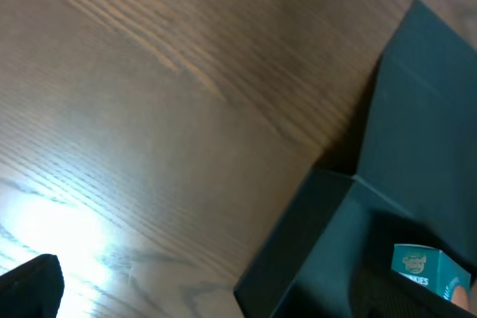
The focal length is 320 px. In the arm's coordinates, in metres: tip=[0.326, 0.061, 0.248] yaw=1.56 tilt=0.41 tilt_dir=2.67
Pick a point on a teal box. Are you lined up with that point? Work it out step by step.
Teal box: pixel (420, 262)
Going straight down, the gripper lands at: (158, 169)
Offset right in the image ≈ 0.274 m
Offset up in the image ≈ -0.094 m
Image right, in the arm's axes = (cos(yaw), sin(yaw)) = (cos(1.56), sin(1.56)) = (0.011, 1.000)
Image up, in the arm's axes = (-sin(yaw), cos(yaw)) = (-1.000, 0.011)
Move = offset right × image right + offset up × image up = 0.274 × (0.011, 1.000) + (-0.094) × (-1.000, 0.011) = (0.097, 0.273) m
New position = tip + move = (0.326, 0.061) + (0.097, 0.273) = (0.423, 0.334) m
Distance to move = √(0.097² + 0.273²) = 0.290 m
Lined up (within 0.02 m)? 0.290 ≥ 0.02, so no
